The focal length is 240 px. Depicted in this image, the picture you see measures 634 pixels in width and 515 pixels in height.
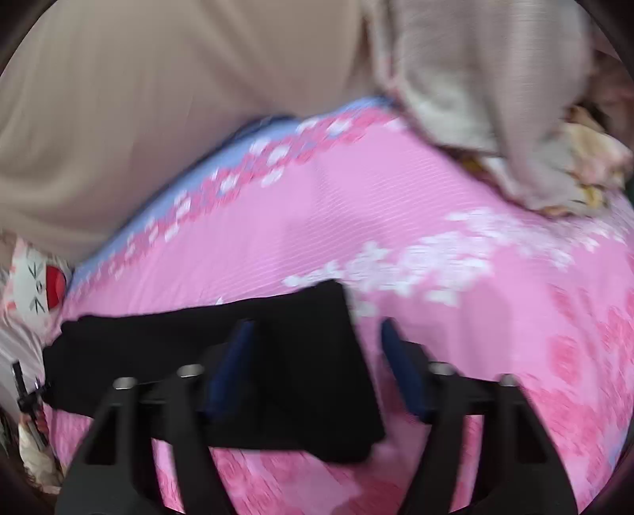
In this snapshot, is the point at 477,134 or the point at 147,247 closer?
the point at 477,134

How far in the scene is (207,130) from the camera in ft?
1.148

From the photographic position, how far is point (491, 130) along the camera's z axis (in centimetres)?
17.9

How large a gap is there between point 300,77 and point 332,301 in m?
0.334

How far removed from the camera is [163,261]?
287 millimetres

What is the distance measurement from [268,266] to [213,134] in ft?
1.041

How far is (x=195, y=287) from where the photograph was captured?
0.223 m

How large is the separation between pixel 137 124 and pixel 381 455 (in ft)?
1.672

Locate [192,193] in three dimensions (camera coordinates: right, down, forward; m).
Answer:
(-0.218, -0.111, 0.370)

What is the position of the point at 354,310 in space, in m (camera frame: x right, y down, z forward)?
(0.025, 0.038, 0.165)

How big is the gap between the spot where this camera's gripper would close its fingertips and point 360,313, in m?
0.044

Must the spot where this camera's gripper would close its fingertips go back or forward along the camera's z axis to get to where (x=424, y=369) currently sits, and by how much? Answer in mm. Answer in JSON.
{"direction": "back", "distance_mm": 53}

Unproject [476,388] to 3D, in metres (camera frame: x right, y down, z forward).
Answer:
(0.055, 0.046, 0.061)

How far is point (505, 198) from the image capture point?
178 millimetres

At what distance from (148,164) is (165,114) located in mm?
116

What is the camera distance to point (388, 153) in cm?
24.9

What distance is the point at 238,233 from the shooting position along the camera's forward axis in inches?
9.74

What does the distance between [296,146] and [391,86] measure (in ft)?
0.529

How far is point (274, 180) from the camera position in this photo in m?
0.284

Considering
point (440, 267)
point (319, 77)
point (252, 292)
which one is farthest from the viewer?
point (319, 77)

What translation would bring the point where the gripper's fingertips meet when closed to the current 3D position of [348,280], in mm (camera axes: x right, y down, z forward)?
(22, -19, 49)

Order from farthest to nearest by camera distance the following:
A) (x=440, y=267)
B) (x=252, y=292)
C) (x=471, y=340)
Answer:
(x=252, y=292) → (x=440, y=267) → (x=471, y=340)

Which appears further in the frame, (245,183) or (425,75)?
(245,183)

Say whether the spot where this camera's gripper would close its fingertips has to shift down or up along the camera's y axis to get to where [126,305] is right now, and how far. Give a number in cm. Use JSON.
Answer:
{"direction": "down", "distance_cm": 3.5}

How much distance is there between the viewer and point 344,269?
0.608 feet

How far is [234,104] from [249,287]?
30.9cm

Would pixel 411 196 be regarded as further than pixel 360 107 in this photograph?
No
